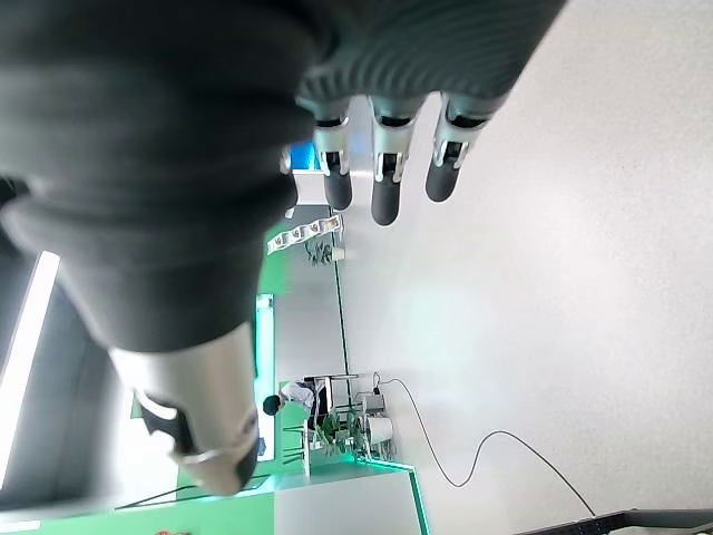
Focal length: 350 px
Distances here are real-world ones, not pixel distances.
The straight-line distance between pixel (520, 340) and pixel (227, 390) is 1222mm.
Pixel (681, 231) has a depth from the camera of 684mm.
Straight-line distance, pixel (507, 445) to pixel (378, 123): 1317mm.
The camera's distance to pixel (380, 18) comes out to 66mm.
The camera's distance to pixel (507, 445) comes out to 1181mm.
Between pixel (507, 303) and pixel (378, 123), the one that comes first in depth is pixel (378, 123).
